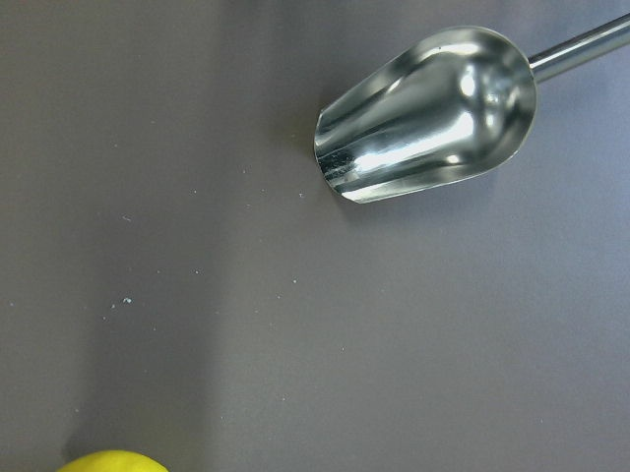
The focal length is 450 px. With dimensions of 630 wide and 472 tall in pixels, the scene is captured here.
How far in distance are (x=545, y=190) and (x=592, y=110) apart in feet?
0.233

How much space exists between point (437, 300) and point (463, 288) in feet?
0.071

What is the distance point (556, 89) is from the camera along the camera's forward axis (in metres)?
0.344

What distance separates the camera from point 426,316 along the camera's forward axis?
34.2 centimetres

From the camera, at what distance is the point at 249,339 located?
1.089 ft

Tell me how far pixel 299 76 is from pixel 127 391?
259 mm

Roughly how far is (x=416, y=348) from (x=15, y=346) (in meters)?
0.288

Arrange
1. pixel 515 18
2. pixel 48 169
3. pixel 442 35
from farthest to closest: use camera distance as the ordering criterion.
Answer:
pixel 515 18 > pixel 48 169 > pixel 442 35

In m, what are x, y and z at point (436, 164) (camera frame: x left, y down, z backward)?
(-0.083, -0.048, -0.313)

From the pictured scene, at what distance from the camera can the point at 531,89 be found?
298mm

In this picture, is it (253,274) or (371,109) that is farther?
(253,274)

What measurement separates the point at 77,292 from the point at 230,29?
216 mm

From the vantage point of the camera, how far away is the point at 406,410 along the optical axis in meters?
0.343

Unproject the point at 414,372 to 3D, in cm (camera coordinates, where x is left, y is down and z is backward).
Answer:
(-7.4, 10.4, -34.2)

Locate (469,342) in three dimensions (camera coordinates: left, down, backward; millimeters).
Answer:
(-116, 82, -345)

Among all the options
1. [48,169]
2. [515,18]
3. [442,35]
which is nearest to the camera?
[442,35]

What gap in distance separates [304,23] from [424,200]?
15.6 centimetres

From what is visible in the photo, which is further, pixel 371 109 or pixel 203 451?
pixel 203 451

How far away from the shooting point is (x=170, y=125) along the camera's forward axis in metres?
0.323

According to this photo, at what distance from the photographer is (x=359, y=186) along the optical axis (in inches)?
12.68

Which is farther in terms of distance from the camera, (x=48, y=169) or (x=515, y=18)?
(x=515, y=18)

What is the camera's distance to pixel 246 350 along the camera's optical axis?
1.089 ft

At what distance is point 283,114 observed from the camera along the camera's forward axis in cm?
32.9
